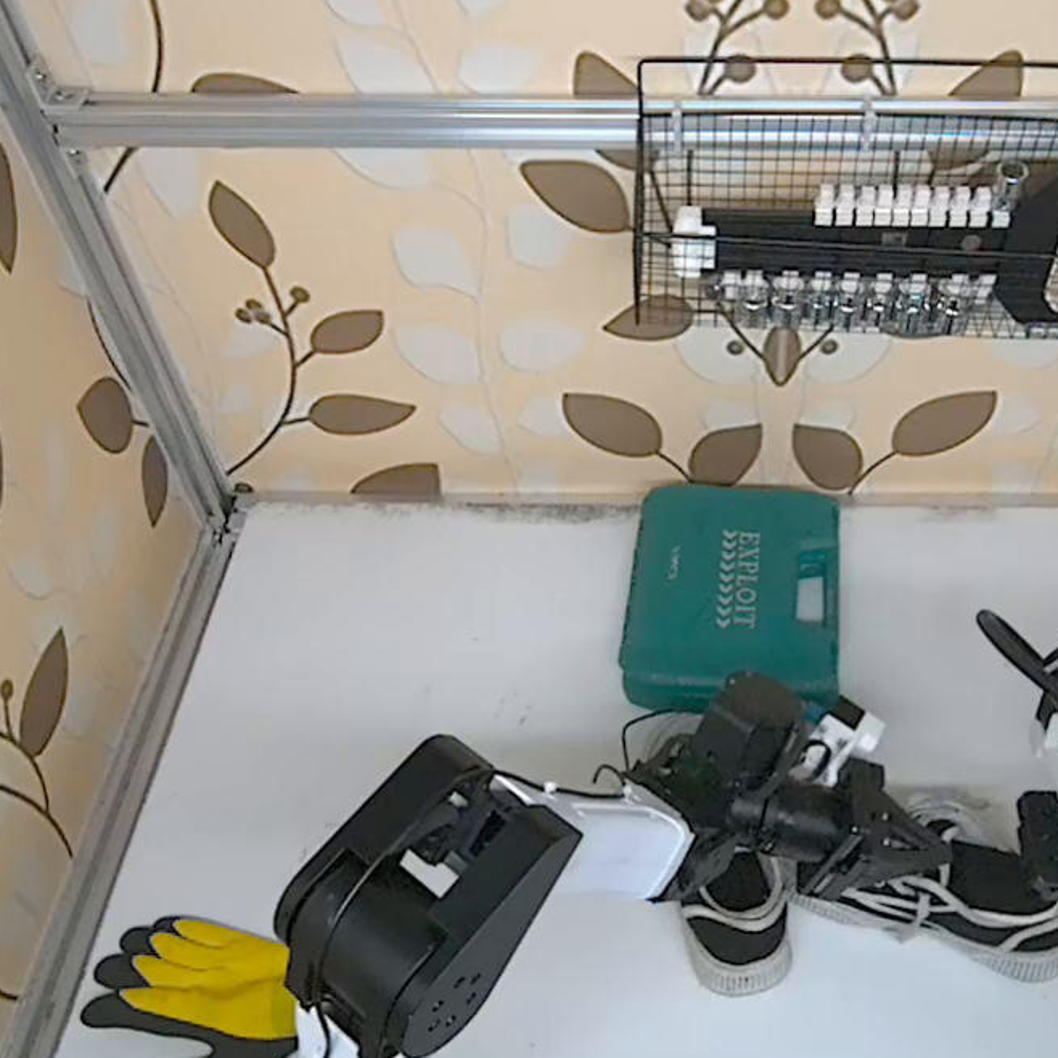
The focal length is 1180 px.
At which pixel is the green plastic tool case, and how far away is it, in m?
(730, 584), 1.092 m
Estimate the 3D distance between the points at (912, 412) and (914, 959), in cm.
54.2
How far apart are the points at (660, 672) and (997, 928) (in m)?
0.351
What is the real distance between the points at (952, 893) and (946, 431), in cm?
52.2
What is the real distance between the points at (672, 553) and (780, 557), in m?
0.102
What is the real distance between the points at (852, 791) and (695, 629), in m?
0.287
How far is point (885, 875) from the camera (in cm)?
84.7
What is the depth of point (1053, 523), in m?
1.221
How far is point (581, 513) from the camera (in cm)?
122.8
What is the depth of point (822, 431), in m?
1.215
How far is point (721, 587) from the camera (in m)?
1.091
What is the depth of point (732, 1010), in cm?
88.7
